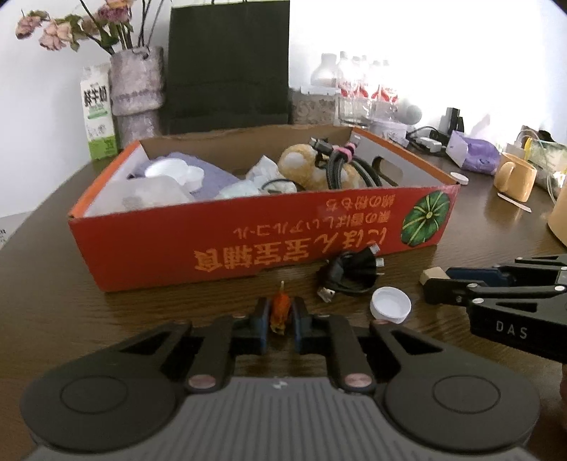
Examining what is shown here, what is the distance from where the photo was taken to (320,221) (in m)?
0.19

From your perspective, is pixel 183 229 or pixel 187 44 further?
pixel 187 44

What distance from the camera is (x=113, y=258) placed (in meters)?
0.16

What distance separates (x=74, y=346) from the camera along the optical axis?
0.13 metres

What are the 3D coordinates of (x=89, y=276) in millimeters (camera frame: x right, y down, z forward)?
(-179, 41, 195)

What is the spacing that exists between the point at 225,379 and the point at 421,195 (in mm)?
203

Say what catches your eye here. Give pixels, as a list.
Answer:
- yellow mug [515,179]

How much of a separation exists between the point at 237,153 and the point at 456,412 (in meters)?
0.38

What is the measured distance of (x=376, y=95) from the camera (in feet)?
1.94

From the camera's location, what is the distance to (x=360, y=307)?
181 millimetres

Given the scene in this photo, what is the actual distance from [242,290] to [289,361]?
0.07 m

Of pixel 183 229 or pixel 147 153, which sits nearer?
pixel 183 229

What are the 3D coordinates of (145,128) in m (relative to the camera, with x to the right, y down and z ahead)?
(-0.304, -0.229, 0.503)

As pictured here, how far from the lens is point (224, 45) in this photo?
435mm

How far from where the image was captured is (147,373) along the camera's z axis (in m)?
0.06

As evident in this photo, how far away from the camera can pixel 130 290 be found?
184 mm

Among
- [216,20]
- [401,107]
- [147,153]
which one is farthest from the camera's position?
[401,107]

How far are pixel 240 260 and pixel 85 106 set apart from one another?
22.70 inches
